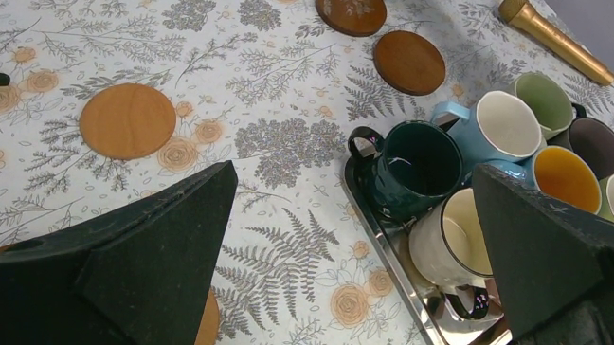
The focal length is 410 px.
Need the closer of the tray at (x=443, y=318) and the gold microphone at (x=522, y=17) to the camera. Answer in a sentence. Looking at the tray at (x=443, y=318) and the gold microphone at (x=522, y=17), what sits nearer the lens is the tray.
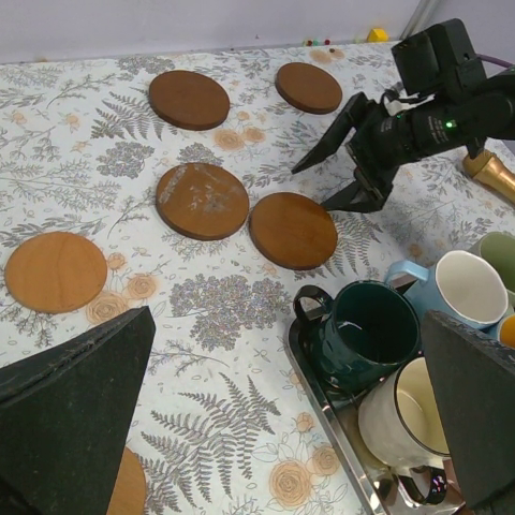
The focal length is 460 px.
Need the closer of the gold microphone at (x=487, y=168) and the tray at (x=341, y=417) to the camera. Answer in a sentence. Looking at the gold microphone at (x=487, y=168) and the tray at (x=341, y=417), what sits nearer the lens is the tray.
